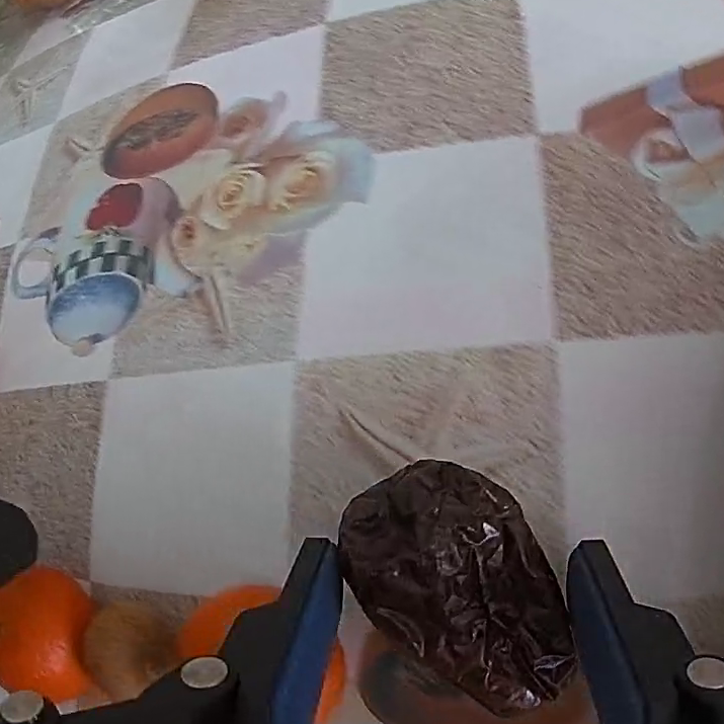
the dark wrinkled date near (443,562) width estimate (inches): 1.2
